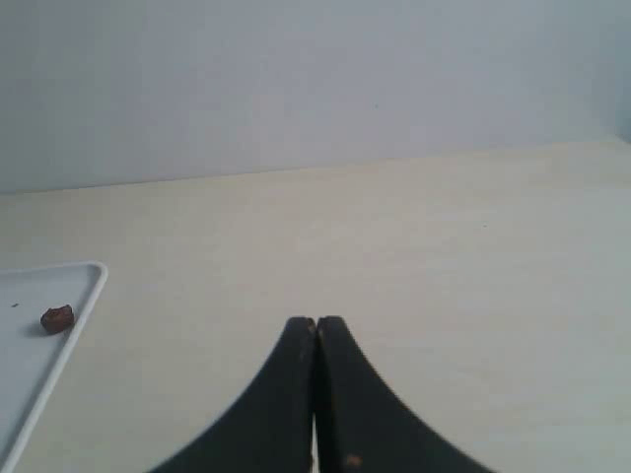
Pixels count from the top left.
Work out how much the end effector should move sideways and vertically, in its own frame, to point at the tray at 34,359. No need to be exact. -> left by 23 cm / down by 18 cm
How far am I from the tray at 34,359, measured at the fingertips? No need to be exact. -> 37 cm
